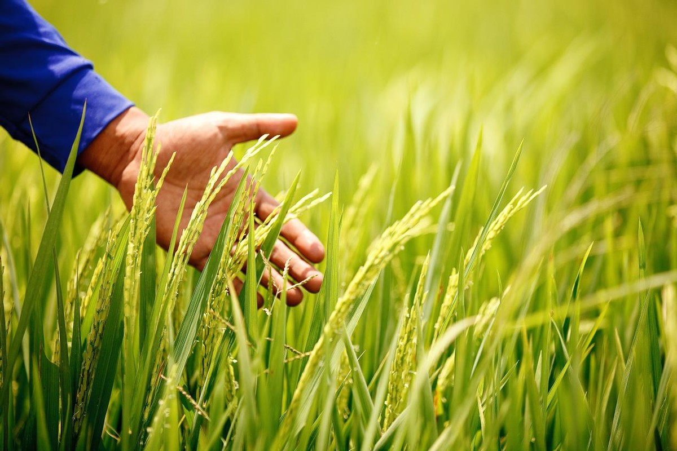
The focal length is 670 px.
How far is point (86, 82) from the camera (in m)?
0.736
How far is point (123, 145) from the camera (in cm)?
73.7
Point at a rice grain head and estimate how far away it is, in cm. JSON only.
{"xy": [357, 291], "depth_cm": 46.6}
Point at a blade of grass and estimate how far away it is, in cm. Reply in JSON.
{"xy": [44, 256], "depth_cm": 51.3}
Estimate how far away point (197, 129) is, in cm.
72.5
